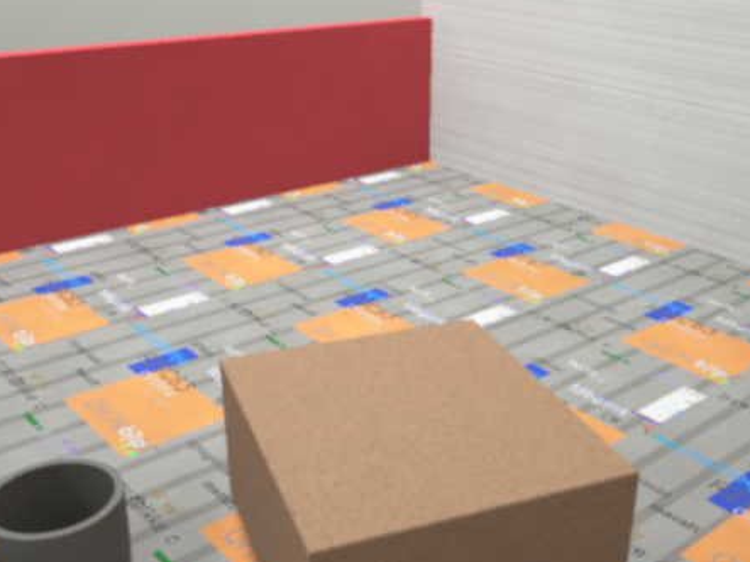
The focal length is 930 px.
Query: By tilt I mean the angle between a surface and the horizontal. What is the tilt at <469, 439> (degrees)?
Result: 0°
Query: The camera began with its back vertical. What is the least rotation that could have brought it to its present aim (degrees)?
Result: 23°
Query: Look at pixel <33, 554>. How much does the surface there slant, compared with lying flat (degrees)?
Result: 90°
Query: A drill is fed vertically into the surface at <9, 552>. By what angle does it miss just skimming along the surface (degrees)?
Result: 1°
